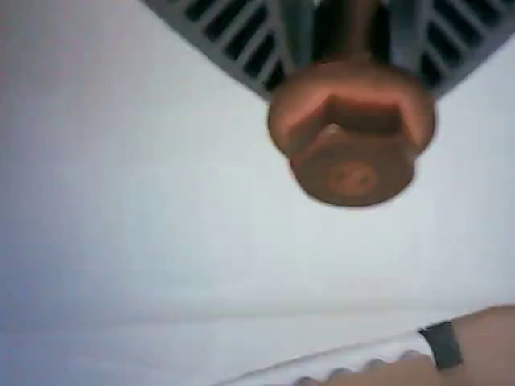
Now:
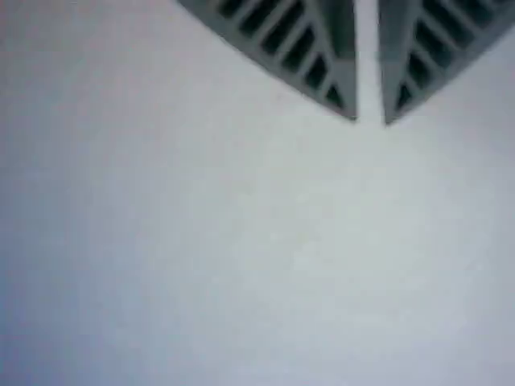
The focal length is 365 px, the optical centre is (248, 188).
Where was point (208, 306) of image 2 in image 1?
[216, 324]
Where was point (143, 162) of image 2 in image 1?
[161, 247]
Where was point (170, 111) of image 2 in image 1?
[168, 209]
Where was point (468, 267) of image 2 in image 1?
[363, 273]
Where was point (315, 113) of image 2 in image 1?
[260, 190]
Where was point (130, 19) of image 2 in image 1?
[126, 146]
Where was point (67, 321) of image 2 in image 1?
[145, 345]
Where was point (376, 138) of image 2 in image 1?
[302, 199]
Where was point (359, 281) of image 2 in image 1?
[298, 294]
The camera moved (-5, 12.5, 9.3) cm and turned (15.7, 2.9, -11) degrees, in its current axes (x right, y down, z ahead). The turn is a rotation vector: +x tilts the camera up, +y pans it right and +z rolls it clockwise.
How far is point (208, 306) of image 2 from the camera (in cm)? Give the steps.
In image 1: (216, 324)
Lens distortion: small
Corrected for the turn = (216, 324) rotated by (-15.7, -2.9, 11) degrees = (150, 443)
Parallax in y = 443 - 306 = 137 px
Pixels from centre = 443 - 188 = 255 px
Depth = (focal length * move down - pixels from centre * move ahead) / parallax = (365 * 12.5 - 255 * 9.3) / 137 = (4562.5 - 2371.5) / 137 = 2191 / 137 = 16.0 cm
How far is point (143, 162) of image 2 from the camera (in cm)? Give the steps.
In image 1: (161, 247)
Lens distortion: small
Corrected for the turn = (161, 247) rotated by (-15.7, -2.9, 11) degrees = (112, 336)
Parallax in y = 336 - 162 = 174 px
Pixels from centre = 336 - 188 = 148 px
Depth = (focal length * move down - pixels from centre * move ahead) / parallax = (365 * 12.5 - 148 * 9.3) / 174 = (4562.5 - 1376.4) / 174 = 3186.1 / 174 = 18.3 cm
